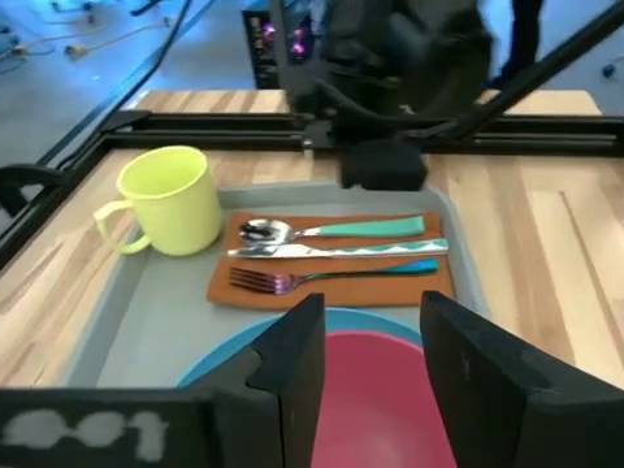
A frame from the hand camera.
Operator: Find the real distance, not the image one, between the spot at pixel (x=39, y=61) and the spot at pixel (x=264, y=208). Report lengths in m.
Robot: 3.879 m
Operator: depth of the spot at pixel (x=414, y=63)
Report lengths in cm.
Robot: 27.0 cm
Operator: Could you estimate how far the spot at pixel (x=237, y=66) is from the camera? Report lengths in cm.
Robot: 300.4 cm
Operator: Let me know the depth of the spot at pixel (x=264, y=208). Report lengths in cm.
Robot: 51.1 cm
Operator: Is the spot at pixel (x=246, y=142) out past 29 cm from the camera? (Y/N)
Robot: Y
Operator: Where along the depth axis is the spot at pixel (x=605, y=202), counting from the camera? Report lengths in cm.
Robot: 46.4 cm
